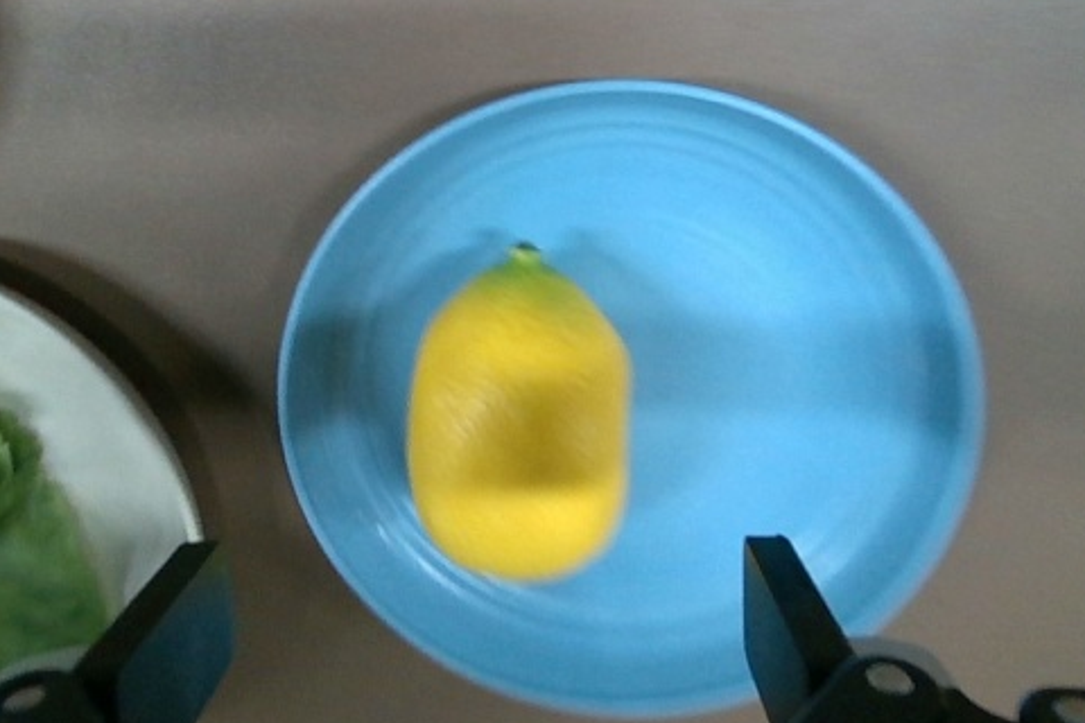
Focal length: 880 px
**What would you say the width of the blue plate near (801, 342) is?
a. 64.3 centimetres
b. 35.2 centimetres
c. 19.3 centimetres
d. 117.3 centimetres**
c

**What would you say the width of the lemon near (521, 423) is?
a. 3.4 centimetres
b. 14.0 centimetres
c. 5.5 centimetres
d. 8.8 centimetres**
c

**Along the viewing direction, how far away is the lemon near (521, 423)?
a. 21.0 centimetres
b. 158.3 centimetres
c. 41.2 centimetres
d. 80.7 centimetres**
a

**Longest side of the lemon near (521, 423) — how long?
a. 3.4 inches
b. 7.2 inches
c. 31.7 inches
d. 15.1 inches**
a

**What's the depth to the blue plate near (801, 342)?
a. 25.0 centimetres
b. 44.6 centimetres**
a

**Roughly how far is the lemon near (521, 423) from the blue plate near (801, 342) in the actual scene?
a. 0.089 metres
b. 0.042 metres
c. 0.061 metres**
a

